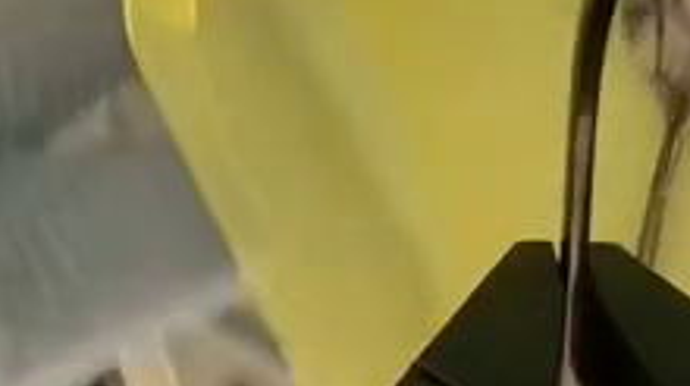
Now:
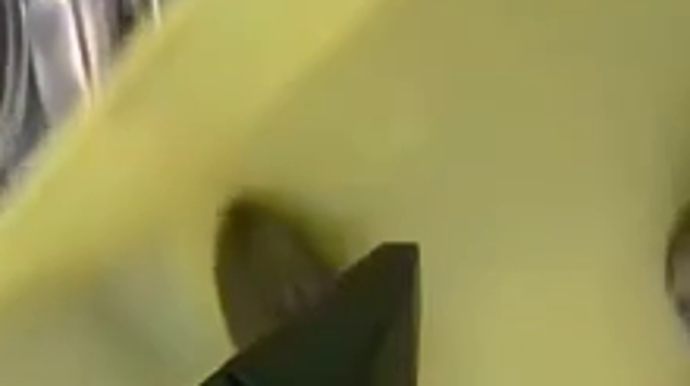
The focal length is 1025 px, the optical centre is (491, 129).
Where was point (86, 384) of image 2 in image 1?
[261, 52]
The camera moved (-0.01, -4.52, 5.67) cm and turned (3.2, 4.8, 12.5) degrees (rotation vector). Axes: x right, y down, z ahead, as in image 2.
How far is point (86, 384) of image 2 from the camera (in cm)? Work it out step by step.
In image 1: (261, 52)
Lens distortion: small
Without the rotation = (261, 52) rotated by (-3.2, -4.8, -12.5) degrees = (165, 170)
Shift in y = 170 - 384 = -214 px
Pixels from centre = 170 - 129 = 41 px
Depth = (focal length * move down - pixels from centre * move ahead) / shift = (1025 * (-4.52) - 41 * 5.67) / (-214) = (-4633 - 232.47) / (-214) = -4865.47 / (-214) = 22.7 cm
